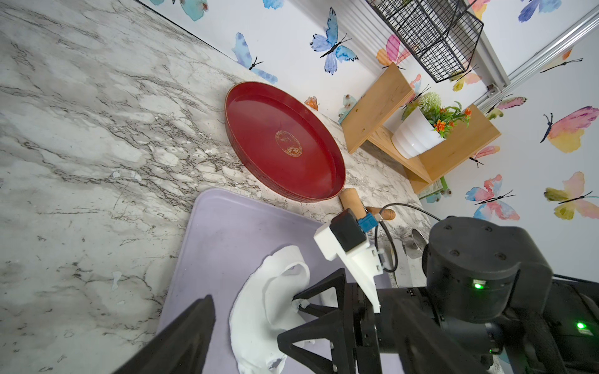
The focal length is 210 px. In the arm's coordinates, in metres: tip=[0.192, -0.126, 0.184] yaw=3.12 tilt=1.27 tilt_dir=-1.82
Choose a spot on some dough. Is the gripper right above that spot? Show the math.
Dough: pixel (255, 311)
Where the gripper would land: (195, 352)
Gap right in the image ≈ 0.056 m
Gap up in the image ≈ 0.041 m
Image right, in the arm's axes = (cos(yaw), sin(yaw)) = (cos(3.12), sin(3.12)) = (-1.000, 0.022)
Image up, in the arm's axes = (-sin(yaw), cos(yaw)) = (-0.022, -1.000)
Move = gap right * image right + gap up * image up = 0.056 * (-1.000, 0.022) + 0.041 * (-0.022, -1.000) = (-0.057, -0.040) m
Target = tip + move = (0.192, -0.126) + (-0.057, -0.040) = (0.135, -0.166) m
Distance to move = sqrt((-0.057)^2 + (-0.040)^2) = 0.070 m
Lined up (within 0.02 m)? 0.070 >= 0.02, so no
